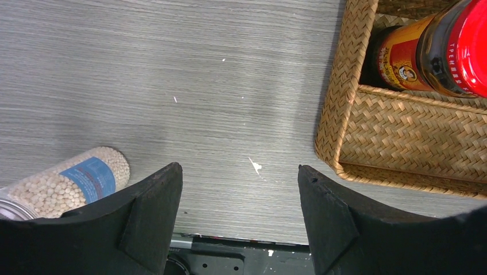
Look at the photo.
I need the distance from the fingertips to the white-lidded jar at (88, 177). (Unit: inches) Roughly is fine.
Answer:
6 inches.
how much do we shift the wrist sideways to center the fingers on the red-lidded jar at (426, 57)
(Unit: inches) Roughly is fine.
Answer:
Right 5 inches.
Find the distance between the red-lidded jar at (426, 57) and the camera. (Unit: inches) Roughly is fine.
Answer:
6 inches.
